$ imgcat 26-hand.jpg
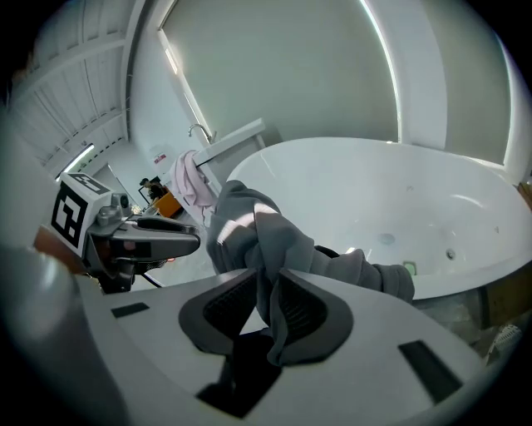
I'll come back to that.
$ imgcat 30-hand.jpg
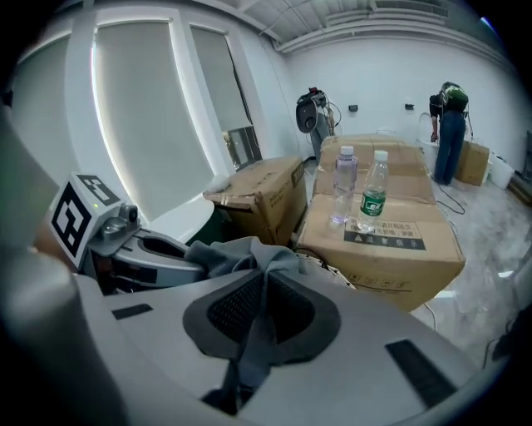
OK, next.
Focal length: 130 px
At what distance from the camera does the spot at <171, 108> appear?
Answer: Maybe 0.731 meters.
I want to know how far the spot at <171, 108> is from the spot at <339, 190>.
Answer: They're about 1.357 meters apart.
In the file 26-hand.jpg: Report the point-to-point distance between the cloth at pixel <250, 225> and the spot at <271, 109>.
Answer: About 0.909 meters apart.
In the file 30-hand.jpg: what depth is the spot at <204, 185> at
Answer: I'd say 1.136 meters.
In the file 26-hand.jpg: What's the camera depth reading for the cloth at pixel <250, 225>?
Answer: About 0.184 meters.
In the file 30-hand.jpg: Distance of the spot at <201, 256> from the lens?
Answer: It's roughly 0.132 meters from the lens.
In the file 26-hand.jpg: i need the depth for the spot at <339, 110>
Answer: I'd estimate 0.558 meters.
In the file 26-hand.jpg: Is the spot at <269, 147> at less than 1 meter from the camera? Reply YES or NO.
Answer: YES
